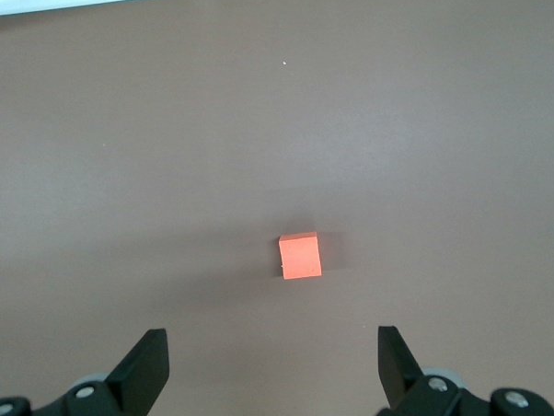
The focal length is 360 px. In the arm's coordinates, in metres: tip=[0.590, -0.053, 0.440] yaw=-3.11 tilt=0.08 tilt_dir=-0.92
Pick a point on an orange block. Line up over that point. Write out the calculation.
Orange block: at (300, 255)
Spot straight below the gripper: (300, 225)
Gap right in the picture: about 0.001 m
Gap up in the picture: about -0.040 m
Picture right, in the arm's axes = (cos(yaw), sin(yaw)) = (cos(-3.11), sin(-3.11)) = (-1.000, -0.032)
Picture up, in the arm's axes = (-sin(yaw), cos(yaw)) = (0.032, -1.000)
Move = gap right * picture right + gap up * picture up = 0.001 * (-1.000, -0.032) + (-0.040) * (0.032, -1.000) = (-0.002, 0.040) m
New position = tip + move = (0.590, -0.053) + (-0.002, 0.040) = (0.588, -0.013) m
Distance to move = sqrt((-0.002)^2 + 0.040^2) = 0.040 m
Lined up already (within 0.02 m)? 0.040 >= 0.02, so no
